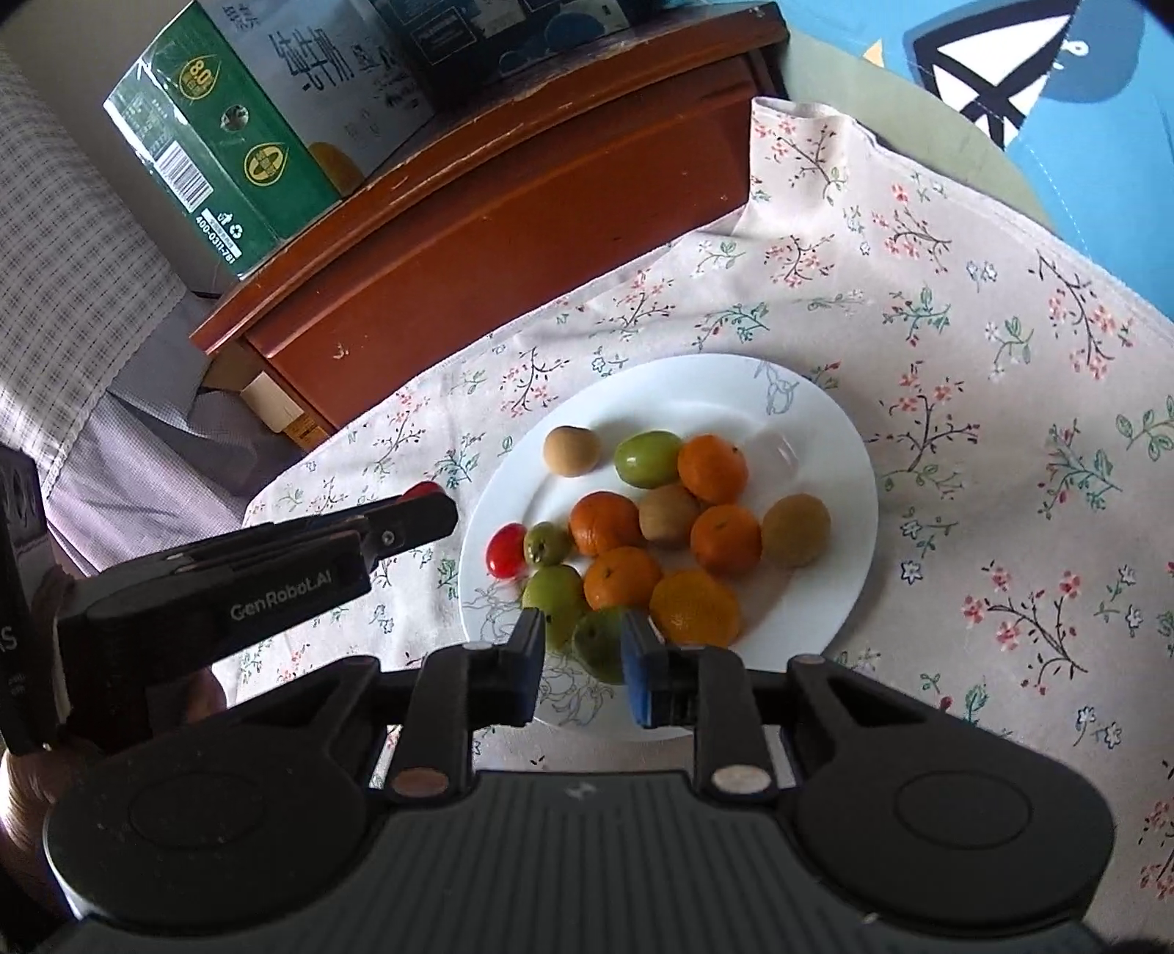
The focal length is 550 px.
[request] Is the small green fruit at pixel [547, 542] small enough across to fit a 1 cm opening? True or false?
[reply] false
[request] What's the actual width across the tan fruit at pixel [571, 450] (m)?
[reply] 0.031 m
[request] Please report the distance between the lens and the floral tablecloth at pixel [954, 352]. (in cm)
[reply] 22.9 cm
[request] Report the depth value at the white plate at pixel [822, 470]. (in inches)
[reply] 8.8 in
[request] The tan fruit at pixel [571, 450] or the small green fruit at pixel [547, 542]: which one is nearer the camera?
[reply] the small green fruit
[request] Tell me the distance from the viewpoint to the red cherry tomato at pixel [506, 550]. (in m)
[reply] 0.264 m
